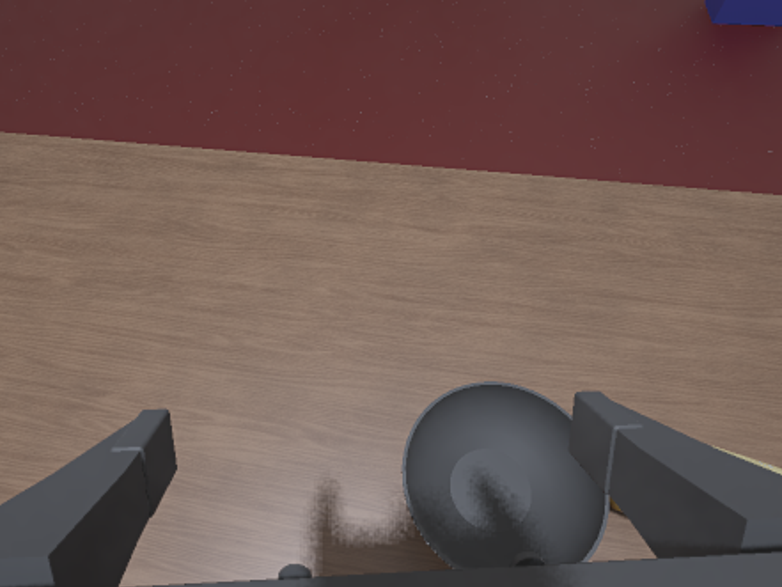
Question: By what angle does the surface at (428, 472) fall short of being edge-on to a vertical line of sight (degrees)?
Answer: 52

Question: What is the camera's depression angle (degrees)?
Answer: 57

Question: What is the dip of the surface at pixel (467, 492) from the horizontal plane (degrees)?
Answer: 0

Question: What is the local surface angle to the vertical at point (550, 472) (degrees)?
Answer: 56

